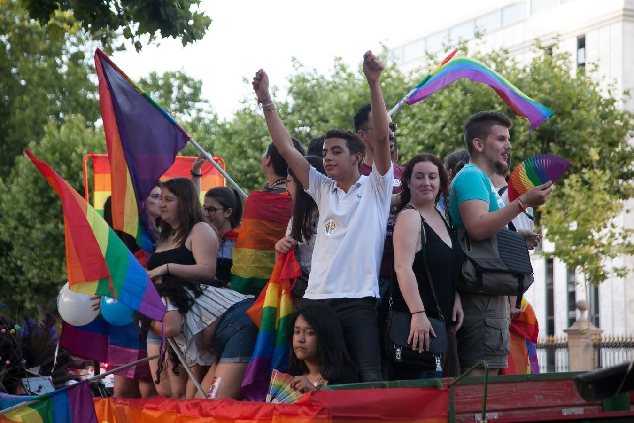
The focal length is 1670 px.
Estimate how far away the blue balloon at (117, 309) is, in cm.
1166.4
